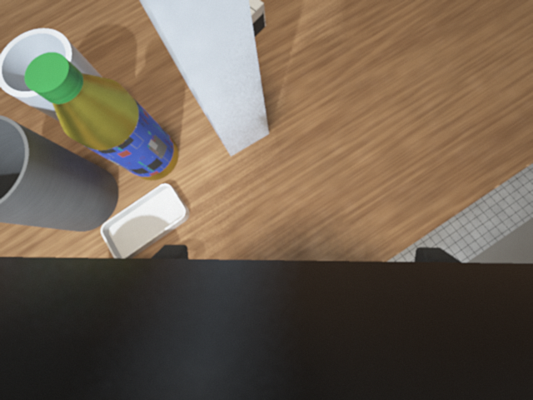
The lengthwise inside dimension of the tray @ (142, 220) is 0.085m.
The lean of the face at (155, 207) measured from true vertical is 90 degrees.
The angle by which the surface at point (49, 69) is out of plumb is 90 degrees.
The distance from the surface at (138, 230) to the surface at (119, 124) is 0.127m.
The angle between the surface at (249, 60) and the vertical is 0 degrees.
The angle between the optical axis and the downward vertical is 14 degrees.
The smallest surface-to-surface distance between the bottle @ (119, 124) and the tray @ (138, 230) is 0.013m.
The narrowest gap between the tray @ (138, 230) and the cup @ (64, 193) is 0.008m.
